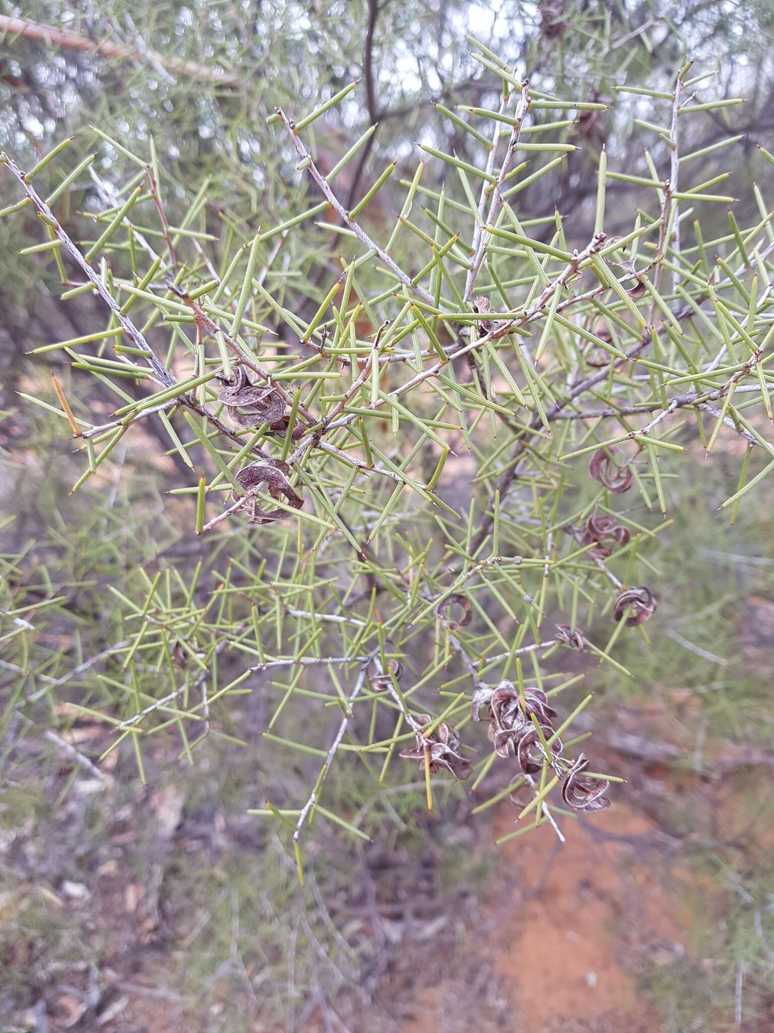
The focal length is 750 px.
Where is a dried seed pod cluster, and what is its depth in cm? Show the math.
Position in the image: (531, 740)
Edges: (492, 692), (598, 810)
Size in the image = sqrt((598 - 492)^2 + (810 - 692)^2) = 159 px
Actual size: about 5.1 cm
Depth = focal length * actual size / size in the image = 750 * 5.1 / 159 = 24.1 cm
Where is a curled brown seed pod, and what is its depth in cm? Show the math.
Position in the image: (516, 717)
Edges: (495, 751), (539, 689)
Size in the image = sqrt((539 - 495)^2 + (751 - 689)^2) = 76 px
Actual size: about 2.5 cm
Depth = focal length * actual size / size in the image = 750 * 2.5 / 76 = 24.7 cm
